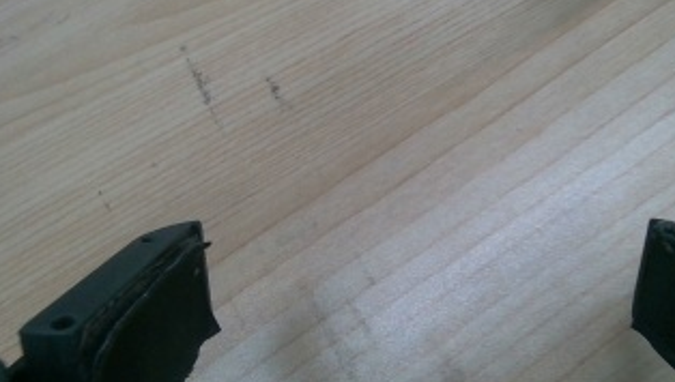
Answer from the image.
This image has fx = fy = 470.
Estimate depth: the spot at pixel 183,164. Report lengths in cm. The camera is 15.5 cm from the spot at pixel 183,164.
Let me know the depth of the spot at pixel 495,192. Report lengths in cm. 12.7 cm.
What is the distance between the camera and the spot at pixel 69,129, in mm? Close to 171 mm.
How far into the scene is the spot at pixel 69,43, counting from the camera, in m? 0.188 m from the camera.
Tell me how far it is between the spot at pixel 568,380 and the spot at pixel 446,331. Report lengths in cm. About 3.0 cm apart.
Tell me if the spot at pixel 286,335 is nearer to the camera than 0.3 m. Yes
